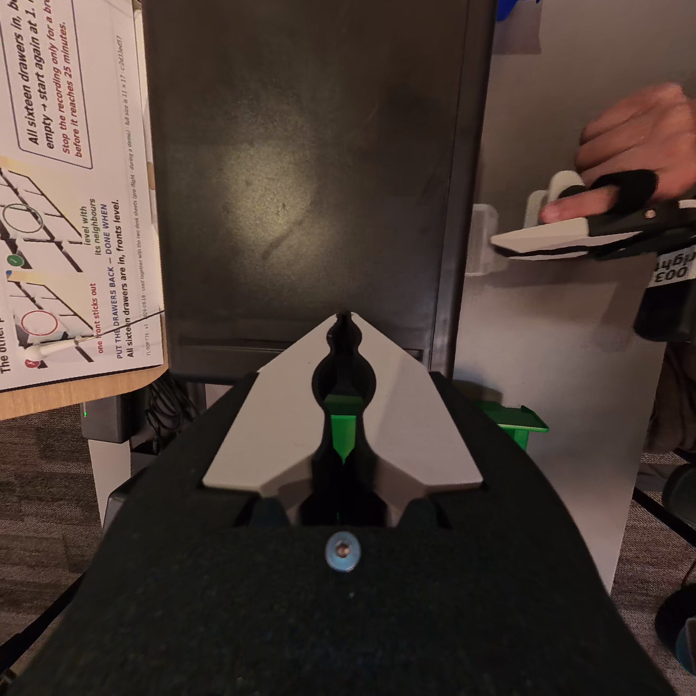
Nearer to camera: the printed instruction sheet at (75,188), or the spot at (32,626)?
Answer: The printed instruction sheet at (75,188)
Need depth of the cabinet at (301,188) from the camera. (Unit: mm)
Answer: 145 mm
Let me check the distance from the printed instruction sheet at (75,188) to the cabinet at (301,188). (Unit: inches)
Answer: 6.6 in
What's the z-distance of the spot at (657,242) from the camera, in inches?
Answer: 9.2 in
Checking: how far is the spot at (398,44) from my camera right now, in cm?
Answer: 13.0 cm
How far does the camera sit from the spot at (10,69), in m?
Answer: 0.166 m
